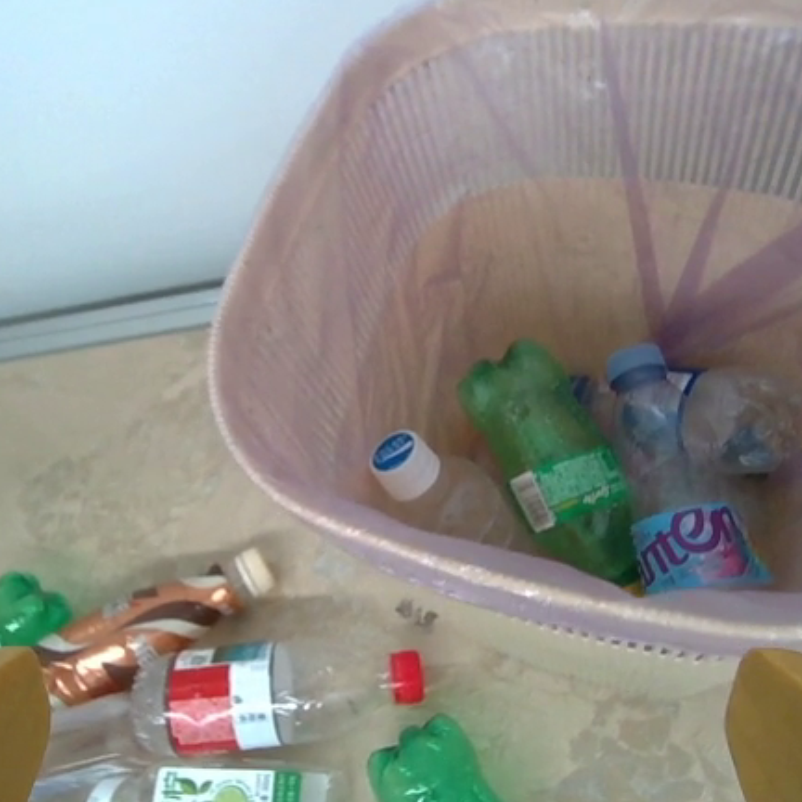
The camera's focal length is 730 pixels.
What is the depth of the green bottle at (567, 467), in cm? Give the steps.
Real span: about 6.0 cm
Opposite edges: (513, 497), (610, 445)
Apparent span = sqrt((610 - 513)^2 + (497 - 445)^2) = 110 px
Depth = focal length * real span / apparent span = 730 * 6.0 / 110 = 39.8 cm
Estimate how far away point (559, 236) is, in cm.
40.9
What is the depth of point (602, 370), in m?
0.50
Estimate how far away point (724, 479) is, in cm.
39.8
